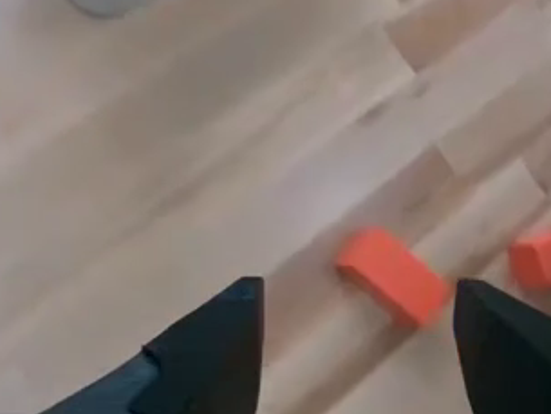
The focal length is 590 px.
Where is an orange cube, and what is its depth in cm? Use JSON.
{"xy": [378, 263], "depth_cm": 34.0}
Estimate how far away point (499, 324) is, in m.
0.087
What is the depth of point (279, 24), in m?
0.369
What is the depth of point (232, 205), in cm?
34.8
